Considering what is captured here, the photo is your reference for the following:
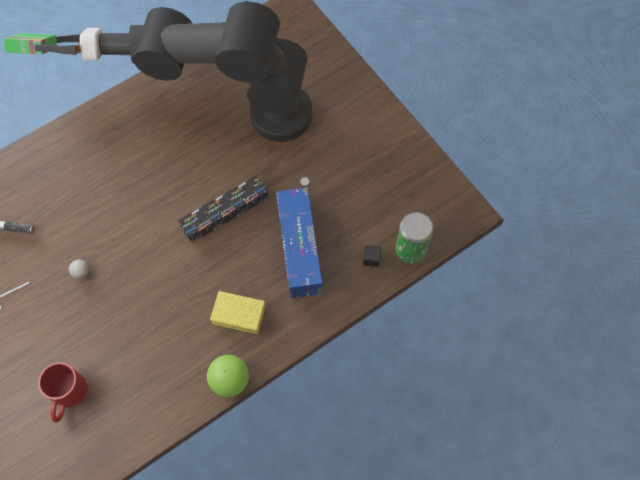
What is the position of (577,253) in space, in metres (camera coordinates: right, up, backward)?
(0.799, -0.042, -2.428)

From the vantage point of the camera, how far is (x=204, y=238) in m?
1.671

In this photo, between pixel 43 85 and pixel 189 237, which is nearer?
pixel 189 237

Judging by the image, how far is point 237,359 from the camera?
150.7cm

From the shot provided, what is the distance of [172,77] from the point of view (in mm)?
1730

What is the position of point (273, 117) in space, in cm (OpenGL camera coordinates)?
(-10.2, 27.0, -172.2)

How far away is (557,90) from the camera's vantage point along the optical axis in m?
2.661

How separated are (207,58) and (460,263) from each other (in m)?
1.144

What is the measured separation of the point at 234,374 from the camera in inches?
58.38

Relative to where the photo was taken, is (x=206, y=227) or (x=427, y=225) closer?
(x=427, y=225)

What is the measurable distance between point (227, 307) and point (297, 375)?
0.771 meters

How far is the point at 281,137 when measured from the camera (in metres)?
1.739

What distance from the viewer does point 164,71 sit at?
171.4 cm

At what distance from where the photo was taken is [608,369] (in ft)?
7.496

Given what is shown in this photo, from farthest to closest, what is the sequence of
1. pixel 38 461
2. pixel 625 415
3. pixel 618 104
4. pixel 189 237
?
1. pixel 618 104
2. pixel 625 415
3. pixel 189 237
4. pixel 38 461

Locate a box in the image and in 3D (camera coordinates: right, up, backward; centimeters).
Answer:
(27, 43), at (-62.0, 41.7, -165.9)

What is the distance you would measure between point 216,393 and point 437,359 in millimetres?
967

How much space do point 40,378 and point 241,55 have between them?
0.721 meters
